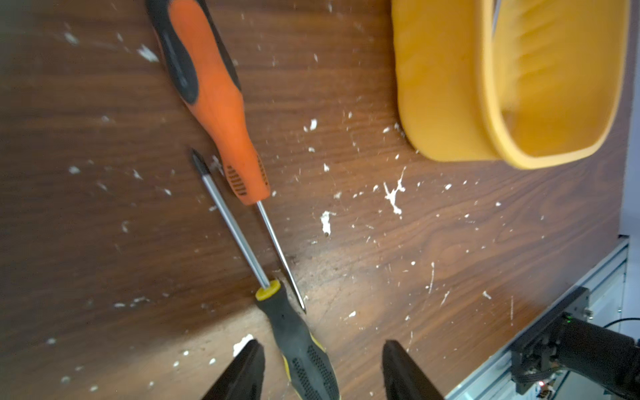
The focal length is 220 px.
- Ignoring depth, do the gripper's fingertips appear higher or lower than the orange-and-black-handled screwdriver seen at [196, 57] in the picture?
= lower
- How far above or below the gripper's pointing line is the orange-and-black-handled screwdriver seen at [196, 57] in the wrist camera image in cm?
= up 10.0
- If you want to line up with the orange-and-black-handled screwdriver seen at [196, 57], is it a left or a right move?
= left
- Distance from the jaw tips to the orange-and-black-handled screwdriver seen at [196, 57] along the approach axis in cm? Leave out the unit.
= 3.9
